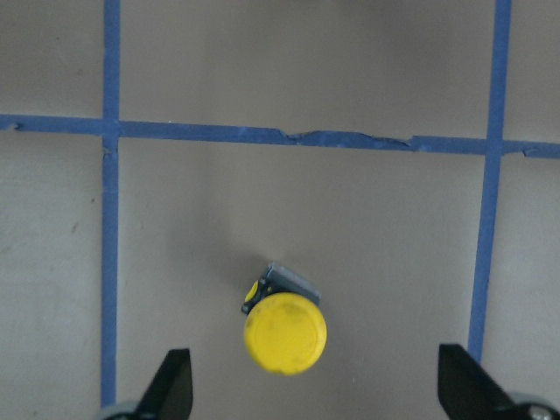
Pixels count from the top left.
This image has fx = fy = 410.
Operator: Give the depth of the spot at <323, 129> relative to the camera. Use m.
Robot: 0.251
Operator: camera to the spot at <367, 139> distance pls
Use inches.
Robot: 9.9
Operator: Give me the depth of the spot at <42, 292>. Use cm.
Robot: 26.0
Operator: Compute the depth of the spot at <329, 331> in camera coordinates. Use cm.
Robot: 26.4
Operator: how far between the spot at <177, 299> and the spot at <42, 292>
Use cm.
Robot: 8.6
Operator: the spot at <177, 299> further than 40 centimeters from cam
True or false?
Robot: false
